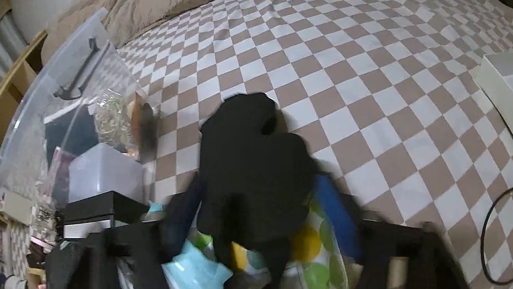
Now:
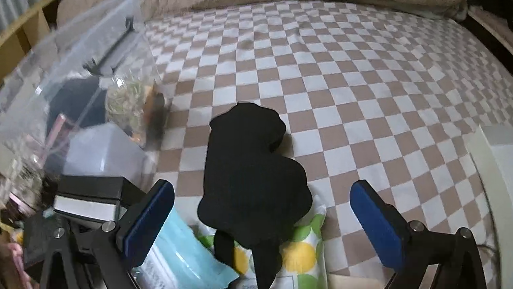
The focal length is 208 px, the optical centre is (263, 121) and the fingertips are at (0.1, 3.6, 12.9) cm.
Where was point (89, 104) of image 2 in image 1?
[70, 129]
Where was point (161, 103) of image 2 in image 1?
[150, 113]
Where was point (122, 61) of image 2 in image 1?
[94, 81]
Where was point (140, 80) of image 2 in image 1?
[120, 95]
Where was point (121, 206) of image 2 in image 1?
[116, 220]
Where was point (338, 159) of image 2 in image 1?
[337, 123]
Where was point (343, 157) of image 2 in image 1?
[342, 121]
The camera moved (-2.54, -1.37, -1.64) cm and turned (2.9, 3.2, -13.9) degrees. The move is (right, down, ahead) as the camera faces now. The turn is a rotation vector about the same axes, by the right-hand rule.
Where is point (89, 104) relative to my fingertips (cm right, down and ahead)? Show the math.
Same point in image 1: (70, 129)
Lens distortion: too large to triangulate
Estimated depth ≈ 16.5 cm
Right of the camera ≈ -18.7 cm
Down from the camera ≈ -1.7 cm
From the fingertips = (right, down, depth) - fingertips = (-18.7, -1.7, 16.5) - (0.1, 3.6, 12.9) = (-18.8, -5.3, 3.6) cm
Between the fingers? no
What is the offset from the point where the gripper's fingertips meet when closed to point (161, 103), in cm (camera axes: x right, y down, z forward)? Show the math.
Same point in image 1: (150, 113)
Lens distortion: too large to triangulate
Estimated depth ≈ 27.6 cm
Right of the camera ≈ -14.7 cm
Down from the camera ≈ -2.6 cm
From the fingertips = (right, down, depth) - fingertips = (-14.7, -2.6, 27.6) - (0.1, 3.6, 12.9) = (-14.8, -6.2, 14.7) cm
Between the fingers? no
